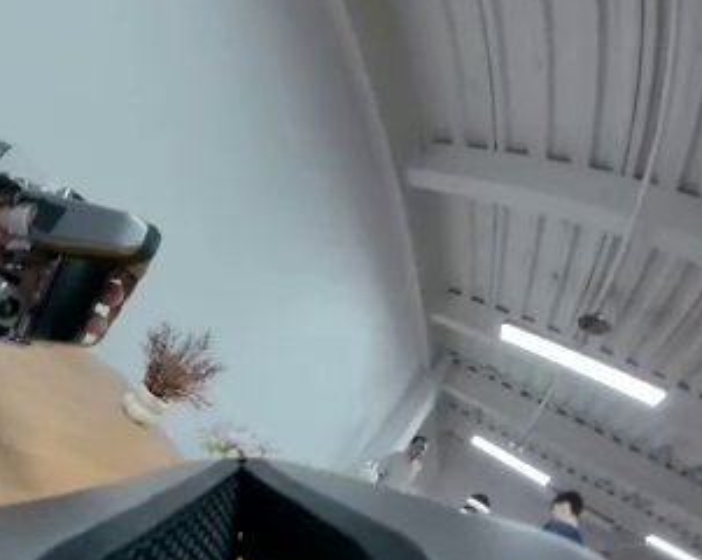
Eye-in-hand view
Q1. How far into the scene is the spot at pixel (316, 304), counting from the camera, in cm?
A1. 252.0 centimetres.

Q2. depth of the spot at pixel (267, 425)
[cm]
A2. 260.3 centimetres.

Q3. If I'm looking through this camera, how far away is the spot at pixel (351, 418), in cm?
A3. 375.6 centimetres.

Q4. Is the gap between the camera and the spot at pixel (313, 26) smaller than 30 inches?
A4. No.

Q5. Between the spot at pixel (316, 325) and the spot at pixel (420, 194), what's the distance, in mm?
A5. 1445 millimetres.

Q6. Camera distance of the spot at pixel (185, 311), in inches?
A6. 63.0 inches.

